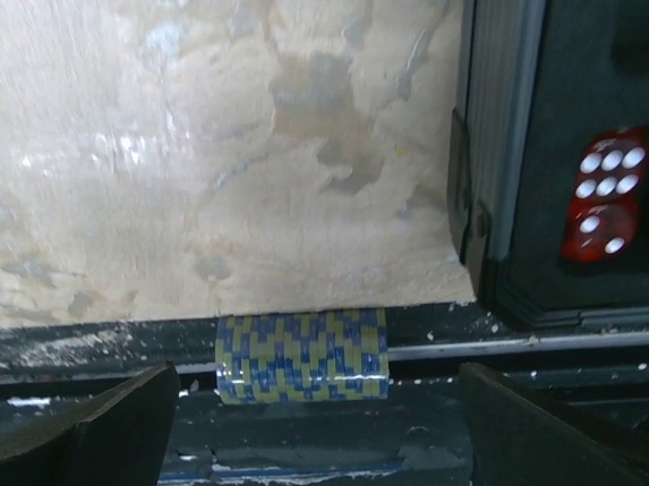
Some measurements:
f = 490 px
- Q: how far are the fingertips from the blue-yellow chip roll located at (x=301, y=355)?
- 1.8 in
